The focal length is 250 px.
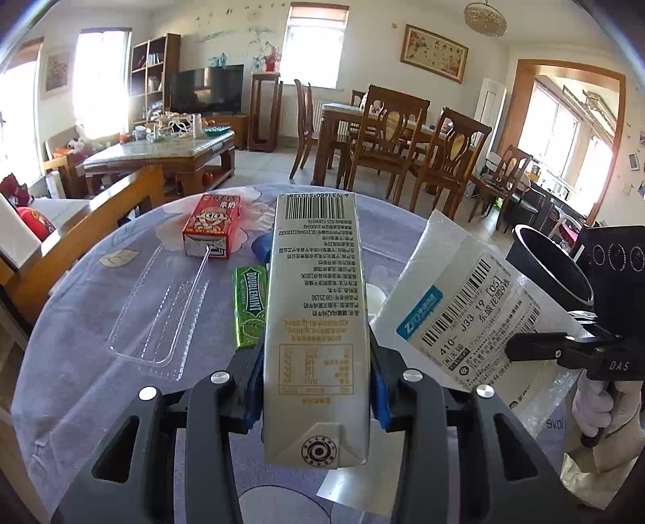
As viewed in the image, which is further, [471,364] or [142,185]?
[142,185]

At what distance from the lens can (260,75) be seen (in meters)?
2.397

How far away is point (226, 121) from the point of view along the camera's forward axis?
273.1 centimetres

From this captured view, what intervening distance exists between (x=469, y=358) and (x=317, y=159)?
217.4 centimetres

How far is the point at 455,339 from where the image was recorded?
12.1cm

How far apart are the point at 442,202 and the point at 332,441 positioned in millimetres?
2768

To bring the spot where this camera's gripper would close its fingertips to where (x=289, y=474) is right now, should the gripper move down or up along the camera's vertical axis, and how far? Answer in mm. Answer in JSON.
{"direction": "down", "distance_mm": 84}

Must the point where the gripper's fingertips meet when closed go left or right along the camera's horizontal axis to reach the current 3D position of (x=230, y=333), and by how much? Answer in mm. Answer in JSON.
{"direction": "left", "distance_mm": 66}

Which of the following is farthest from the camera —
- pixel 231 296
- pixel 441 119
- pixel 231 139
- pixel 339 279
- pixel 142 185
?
pixel 231 139

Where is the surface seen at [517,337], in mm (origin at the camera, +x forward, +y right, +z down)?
(106, 117, 39)

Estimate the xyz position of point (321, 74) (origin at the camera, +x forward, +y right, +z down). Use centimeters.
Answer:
(272.8, 6.8, -275.6)

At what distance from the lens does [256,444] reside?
12.0 cm

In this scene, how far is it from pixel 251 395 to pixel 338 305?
0.141 ft

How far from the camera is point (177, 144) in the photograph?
163.9cm

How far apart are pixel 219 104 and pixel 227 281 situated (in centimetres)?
370.8

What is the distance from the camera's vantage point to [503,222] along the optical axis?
246.5cm

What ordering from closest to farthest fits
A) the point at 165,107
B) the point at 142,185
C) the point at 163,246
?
the point at 163,246 → the point at 142,185 → the point at 165,107

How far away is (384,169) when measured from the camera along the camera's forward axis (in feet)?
5.764

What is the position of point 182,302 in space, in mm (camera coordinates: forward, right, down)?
(192, -116, 28)

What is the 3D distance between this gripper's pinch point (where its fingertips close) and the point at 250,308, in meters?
0.069

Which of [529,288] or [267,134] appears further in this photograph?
[267,134]

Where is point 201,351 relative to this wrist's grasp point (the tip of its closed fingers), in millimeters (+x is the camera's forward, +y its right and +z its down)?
(32, -84, 25)

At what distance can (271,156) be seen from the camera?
2.865m

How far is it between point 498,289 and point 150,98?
15.183 feet

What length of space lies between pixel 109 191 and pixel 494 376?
44.99 inches

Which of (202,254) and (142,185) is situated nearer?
(202,254)

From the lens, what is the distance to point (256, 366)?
81 mm
